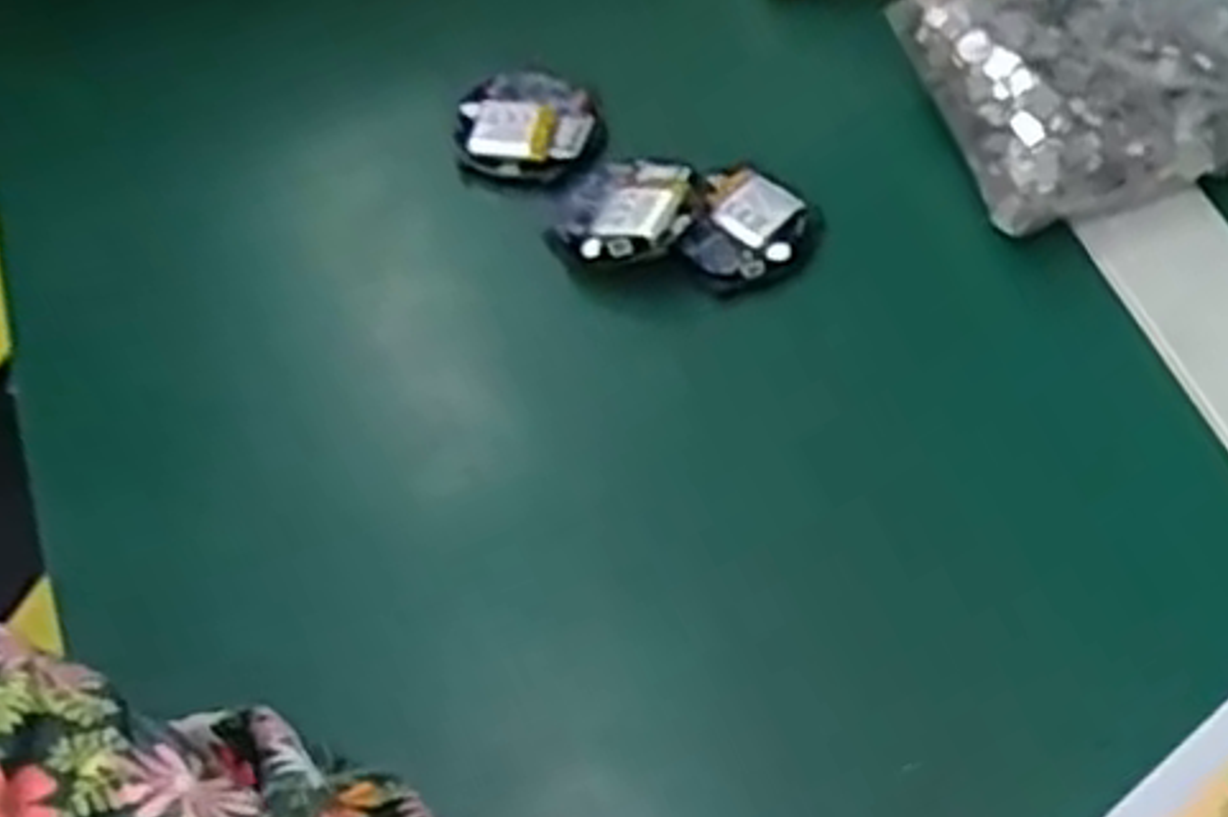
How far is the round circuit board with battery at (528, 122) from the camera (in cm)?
44.1
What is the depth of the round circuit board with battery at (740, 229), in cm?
41.7
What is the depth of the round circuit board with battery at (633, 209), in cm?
41.5
